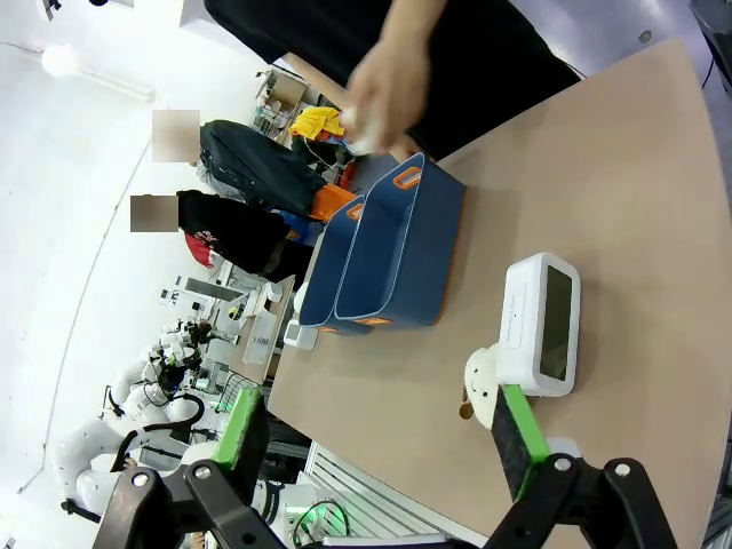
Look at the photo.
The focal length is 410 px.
Question: How far off is the point at (47, 448) from the plush toy @ (480, 381)? Round it.
Answer: 560 cm

Question: How far off is the point at (604, 108) from the point at (66, 252)? Round it.
Answer: 542 cm

Question: How far off is the point at (445, 445) from the point at (48, 204)? Round it.
Answer: 543 cm

Question: How far off is the point at (223, 57) from the point at (316, 335)? Round it.
Answer: 455 cm

Question: Depth ordering question: the point at (48, 204) in front of the plush toy @ (480, 381) relative to the camera? (yes/no)
Answer: No

Question: Is it the point at (604, 108) or the point at (47, 448) that's farther from the camera?
Answer: The point at (47, 448)

Question: what depth is the point at (66, 252) at
Round it.
Answer: 413 cm

